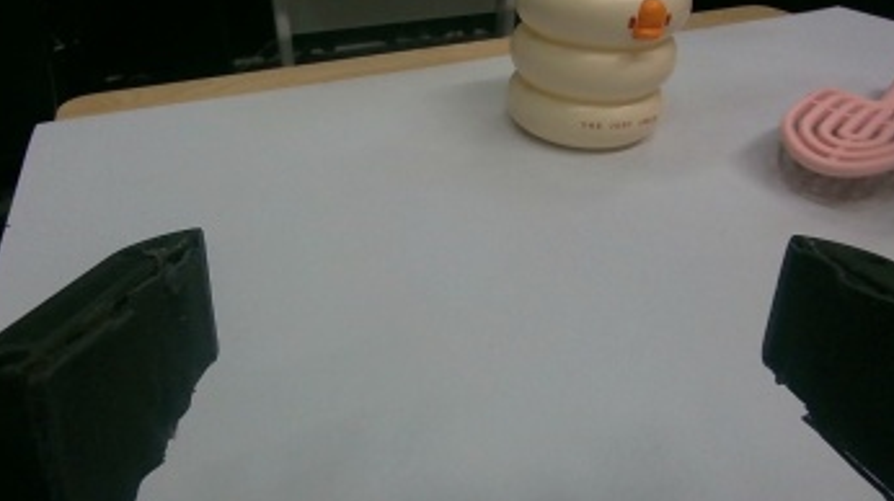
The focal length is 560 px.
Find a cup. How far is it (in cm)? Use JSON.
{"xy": [603, 3], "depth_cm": 30.1}
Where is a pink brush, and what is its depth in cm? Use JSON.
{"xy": [856, 138], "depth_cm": 31.3}
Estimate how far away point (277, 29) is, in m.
1.663
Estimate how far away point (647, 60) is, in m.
0.320
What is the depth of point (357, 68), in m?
0.517
